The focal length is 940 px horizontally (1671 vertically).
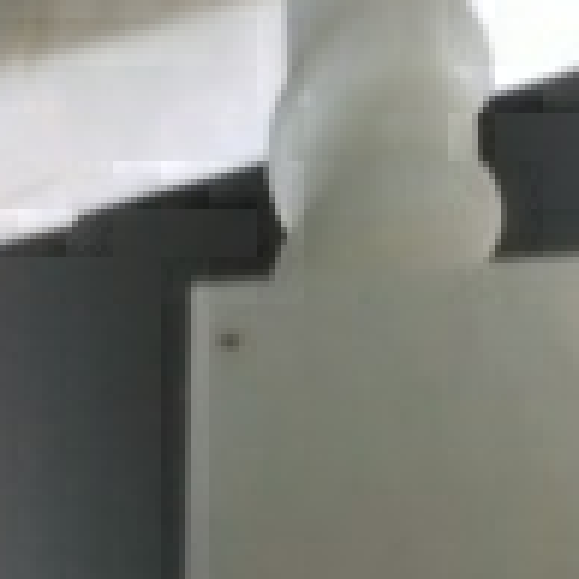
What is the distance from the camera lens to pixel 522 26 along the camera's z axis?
14.6cm

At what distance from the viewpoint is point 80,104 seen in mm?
151

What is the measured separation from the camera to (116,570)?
0.282m

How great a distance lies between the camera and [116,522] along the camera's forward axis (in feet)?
0.886

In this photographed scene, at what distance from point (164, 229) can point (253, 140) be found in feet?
0.210

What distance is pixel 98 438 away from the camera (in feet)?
0.821

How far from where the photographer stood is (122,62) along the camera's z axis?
14.8 cm

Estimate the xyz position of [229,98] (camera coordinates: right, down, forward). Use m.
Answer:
(-0.009, -0.017, 0.151)

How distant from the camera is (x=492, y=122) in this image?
20.2 centimetres

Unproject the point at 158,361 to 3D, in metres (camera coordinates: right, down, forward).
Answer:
(-0.032, 0.010, 0.236)

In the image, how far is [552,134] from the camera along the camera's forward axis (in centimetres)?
20.5

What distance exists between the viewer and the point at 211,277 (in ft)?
0.729

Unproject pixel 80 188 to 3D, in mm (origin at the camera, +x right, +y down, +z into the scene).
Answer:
(-34, -9, 158)
